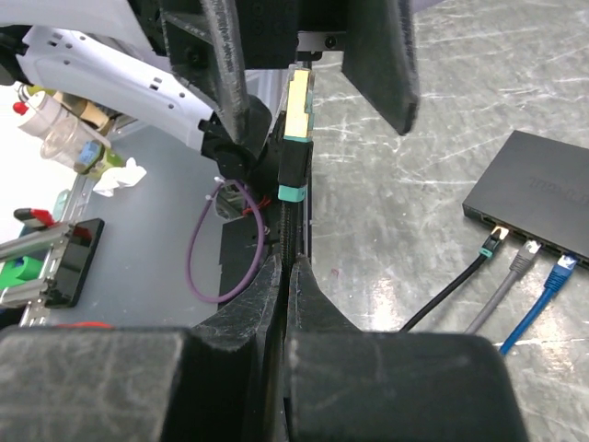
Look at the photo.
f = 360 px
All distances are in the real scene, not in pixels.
Query: What is the Euclidean distance between the spot at (550,159) and the spot at (86,17)? Tell me briefly.
Result: Roughly 425 millimeters in a straight line.
Query: How far is the spot at (575,108) from where the picture was taken? Tell me briefly.
Result: Approximately 379 millimeters.
Query: The spot at (550,159) — depth? Tell me briefly.
Result: Maybe 343 millimeters.
Query: The spot at (174,66) is it farther from camera than the spot at (178,103)? (yes/no)
Result: no
Query: Depth of the spot at (86,17) from the viewer? Tell me briefly.
Result: About 284 millimeters.
